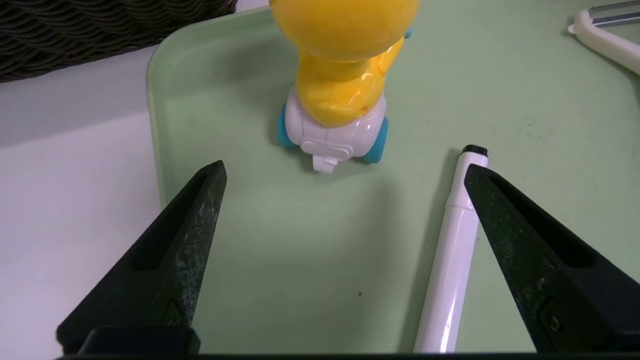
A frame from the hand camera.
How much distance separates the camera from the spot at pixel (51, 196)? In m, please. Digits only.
0.190
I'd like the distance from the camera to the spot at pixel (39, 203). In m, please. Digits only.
0.189
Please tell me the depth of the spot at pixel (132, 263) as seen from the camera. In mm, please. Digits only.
76
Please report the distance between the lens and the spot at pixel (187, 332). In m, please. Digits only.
0.061
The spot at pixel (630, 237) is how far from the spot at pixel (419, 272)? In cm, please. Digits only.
11.1
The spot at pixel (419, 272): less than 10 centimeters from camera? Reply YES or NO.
NO
